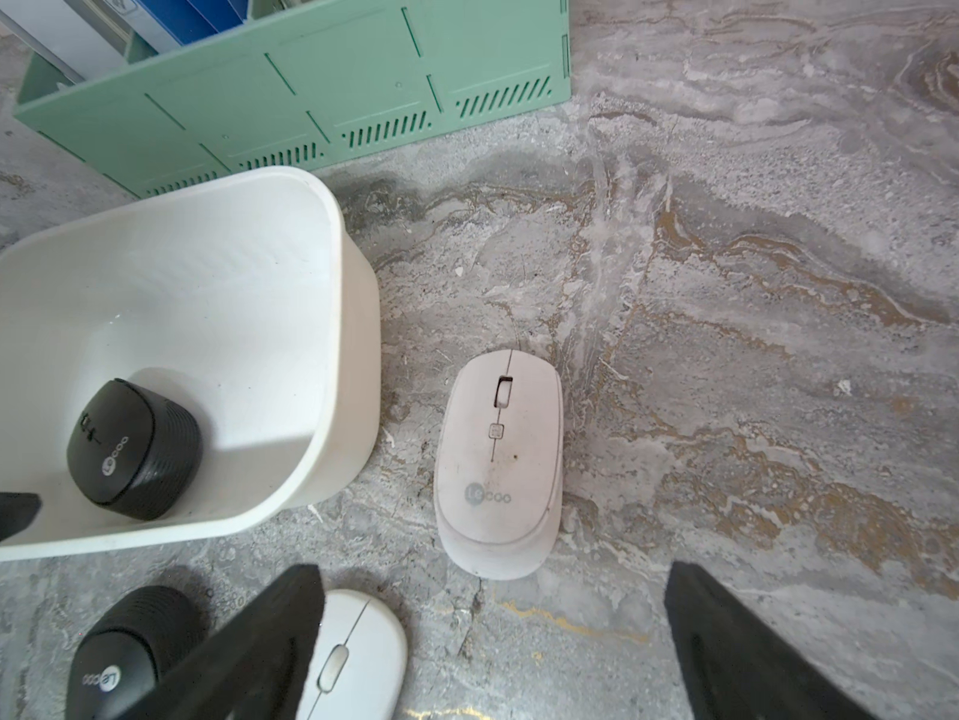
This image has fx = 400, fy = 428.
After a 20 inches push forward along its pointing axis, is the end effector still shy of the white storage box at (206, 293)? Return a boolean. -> False
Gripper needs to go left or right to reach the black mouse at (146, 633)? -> Left.
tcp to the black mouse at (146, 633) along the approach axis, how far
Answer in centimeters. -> 5.4 centimeters.
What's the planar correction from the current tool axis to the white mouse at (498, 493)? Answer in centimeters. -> 0.1 centimeters to the left / 4.0 centimeters down.
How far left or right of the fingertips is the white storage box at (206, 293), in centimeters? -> 20.6 centimeters to the left.
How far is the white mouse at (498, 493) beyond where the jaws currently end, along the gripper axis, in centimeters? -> 6.8 centimeters.
